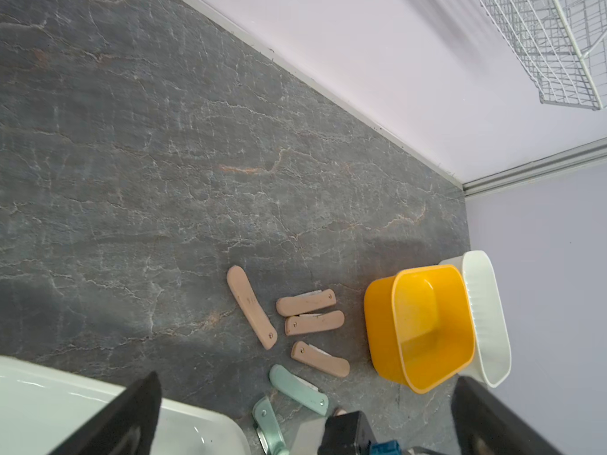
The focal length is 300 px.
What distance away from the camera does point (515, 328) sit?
754mm

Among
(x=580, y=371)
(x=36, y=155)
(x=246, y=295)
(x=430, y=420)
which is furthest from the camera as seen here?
(x=580, y=371)

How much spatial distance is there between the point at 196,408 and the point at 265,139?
0.31 metres

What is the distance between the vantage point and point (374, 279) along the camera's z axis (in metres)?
0.52

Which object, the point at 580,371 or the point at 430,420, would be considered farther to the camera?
the point at 580,371

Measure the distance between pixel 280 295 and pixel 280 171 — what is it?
16.2 centimetres

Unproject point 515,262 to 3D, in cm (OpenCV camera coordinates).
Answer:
(54.1, 8.4, 78.1)

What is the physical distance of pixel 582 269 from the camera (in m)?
0.69

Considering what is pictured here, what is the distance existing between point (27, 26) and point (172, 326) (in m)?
0.29

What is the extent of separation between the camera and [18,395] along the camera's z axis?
0.708 feet

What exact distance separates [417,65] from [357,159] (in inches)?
6.92

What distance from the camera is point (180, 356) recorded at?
29.5 cm

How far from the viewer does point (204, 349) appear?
311mm

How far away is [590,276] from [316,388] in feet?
2.25

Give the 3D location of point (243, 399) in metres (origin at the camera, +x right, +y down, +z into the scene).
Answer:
(-0.066, 0.177, 0.328)

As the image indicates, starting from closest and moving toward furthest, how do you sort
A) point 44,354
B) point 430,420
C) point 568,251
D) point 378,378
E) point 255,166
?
point 44,354 → point 255,166 → point 378,378 → point 430,420 → point 568,251

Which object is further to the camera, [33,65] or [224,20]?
[224,20]

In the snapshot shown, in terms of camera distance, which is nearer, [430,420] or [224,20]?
[224,20]

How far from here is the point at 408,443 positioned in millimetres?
489

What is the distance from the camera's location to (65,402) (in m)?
0.23

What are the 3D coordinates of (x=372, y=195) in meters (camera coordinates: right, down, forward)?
(0.128, -0.055, 0.563)

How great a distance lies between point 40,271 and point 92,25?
9.38 inches

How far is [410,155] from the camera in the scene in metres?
0.69
